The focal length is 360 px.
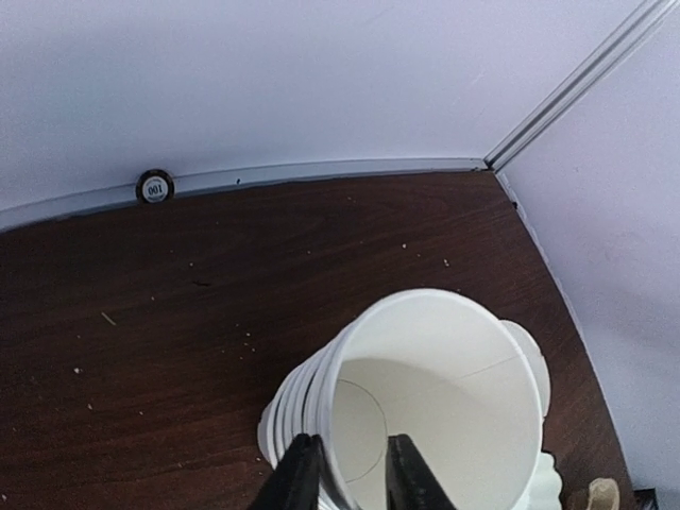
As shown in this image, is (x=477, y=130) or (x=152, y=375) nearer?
(x=152, y=375)

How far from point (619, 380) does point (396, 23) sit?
2.063 ft

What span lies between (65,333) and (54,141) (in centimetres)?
15.6

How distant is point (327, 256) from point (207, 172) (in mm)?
157

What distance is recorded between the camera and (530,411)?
13.2cm

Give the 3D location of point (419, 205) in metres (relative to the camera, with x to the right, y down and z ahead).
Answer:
(0.087, -0.075, 0.436)

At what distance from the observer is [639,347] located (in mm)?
444

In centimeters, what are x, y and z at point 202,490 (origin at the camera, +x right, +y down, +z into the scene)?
(-10.7, 16.4, 21.0)

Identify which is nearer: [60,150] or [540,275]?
[60,150]

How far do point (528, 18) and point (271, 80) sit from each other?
29.1cm

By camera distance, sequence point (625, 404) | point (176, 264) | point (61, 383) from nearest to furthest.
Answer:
point (61, 383)
point (176, 264)
point (625, 404)

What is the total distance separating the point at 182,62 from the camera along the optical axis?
0.22m

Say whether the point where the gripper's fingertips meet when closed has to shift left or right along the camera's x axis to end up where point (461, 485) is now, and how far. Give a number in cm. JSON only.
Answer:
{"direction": "right", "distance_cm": 4.8}

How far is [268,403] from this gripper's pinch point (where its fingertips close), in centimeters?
18.9

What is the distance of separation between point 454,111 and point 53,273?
0.48 meters

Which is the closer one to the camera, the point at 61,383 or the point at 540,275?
the point at 61,383

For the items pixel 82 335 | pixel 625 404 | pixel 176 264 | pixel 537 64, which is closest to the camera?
pixel 82 335

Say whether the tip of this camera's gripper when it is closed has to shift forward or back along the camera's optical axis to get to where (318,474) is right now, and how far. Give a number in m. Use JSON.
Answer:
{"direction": "back", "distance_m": 0.018}

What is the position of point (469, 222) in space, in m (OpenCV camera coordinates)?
(0.162, -0.059, 0.466)

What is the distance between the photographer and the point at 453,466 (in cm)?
13.9

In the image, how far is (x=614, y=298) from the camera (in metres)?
0.47

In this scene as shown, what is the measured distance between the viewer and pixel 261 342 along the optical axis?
0.927 feet

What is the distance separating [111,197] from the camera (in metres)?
0.29

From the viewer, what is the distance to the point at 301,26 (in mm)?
235

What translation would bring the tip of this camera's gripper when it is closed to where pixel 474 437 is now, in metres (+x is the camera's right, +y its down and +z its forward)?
(0.055, 0.024, 0.049)

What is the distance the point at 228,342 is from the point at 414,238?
0.24 metres

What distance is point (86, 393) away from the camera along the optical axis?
0.20 metres
